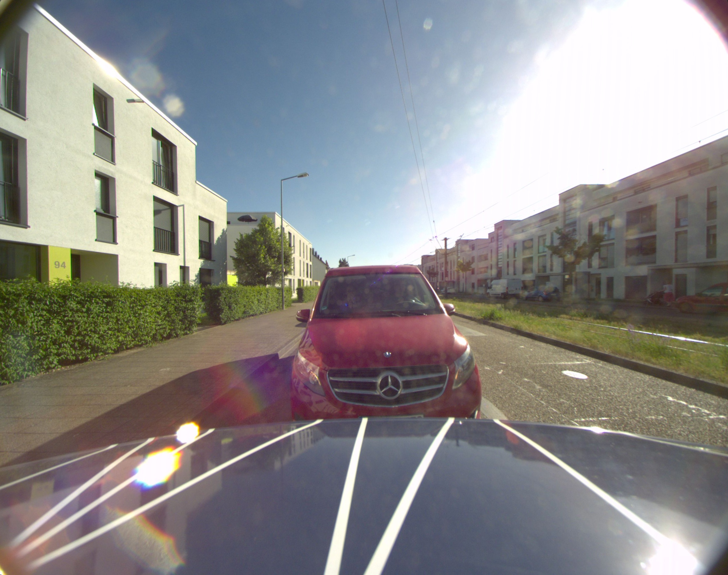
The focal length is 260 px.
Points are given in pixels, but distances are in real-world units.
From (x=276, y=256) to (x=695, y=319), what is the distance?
22385 mm

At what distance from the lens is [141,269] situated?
10.3m

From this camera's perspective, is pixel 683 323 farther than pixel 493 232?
No

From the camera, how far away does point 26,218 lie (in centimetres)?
672

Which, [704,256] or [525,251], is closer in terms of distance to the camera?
[704,256]

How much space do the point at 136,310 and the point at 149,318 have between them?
44 cm

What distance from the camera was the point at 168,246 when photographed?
38.9 ft

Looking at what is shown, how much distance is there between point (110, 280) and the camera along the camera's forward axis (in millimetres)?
9178

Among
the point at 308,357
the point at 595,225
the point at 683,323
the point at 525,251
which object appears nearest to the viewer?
the point at 308,357

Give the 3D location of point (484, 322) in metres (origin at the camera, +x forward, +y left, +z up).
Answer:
(10.03, -4.66, -1.26)

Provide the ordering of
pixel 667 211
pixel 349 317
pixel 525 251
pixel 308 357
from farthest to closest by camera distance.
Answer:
pixel 525 251
pixel 667 211
pixel 349 317
pixel 308 357

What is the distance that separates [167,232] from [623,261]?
36.6 m

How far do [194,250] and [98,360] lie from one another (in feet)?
32.0

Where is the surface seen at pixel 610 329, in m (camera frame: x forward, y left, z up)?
(9.43, -9.04, -1.43)

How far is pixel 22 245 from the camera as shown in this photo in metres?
6.64

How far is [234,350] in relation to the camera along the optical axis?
645cm

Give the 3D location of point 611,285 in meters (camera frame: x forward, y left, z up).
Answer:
(26.14, -25.17, 0.44)

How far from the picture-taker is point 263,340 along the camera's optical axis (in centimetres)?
775

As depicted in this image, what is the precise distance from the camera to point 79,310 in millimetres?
4678

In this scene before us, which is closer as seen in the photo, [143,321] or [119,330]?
[119,330]

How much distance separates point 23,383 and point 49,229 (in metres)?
5.76

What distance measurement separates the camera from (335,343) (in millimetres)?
2586

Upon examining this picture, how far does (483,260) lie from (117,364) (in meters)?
60.6
